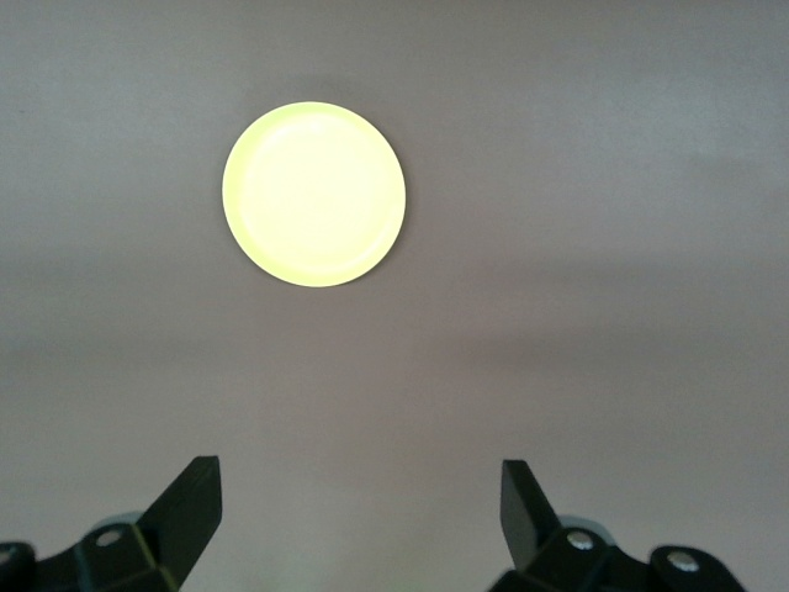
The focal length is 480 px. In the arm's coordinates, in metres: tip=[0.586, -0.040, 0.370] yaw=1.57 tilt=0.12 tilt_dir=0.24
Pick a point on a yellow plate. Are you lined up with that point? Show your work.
Yellow plate: at (313, 185)
Where the gripper would land: (374, 275)
Offset right in the picture ~ -0.061 m
Offset up in the picture ~ 0.097 m
Picture right, in the arm's axes = (cos(yaw), sin(yaw)) = (cos(1.57), sin(1.57)) = (0.001, 1.000)
Picture up, in the arm's axes = (-sin(yaw), cos(yaw)) = (-1.000, 0.001)
Move = offset right * picture right + offset up * picture up = -0.061 * (0.001, 1.000) + 0.097 * (-1.000, 0.001) = (-0.097, -0.061) m
Goal = tip + move = (0.586, -0.040) + (-0.097, -0.061) = (0.489, -0.101) m
Length of the move = sqrt((-0.097)**2 + (-0.061)**2) = 0.115 m
Lined up (within 0.02 m)? 0.115 >= 0.02, so no
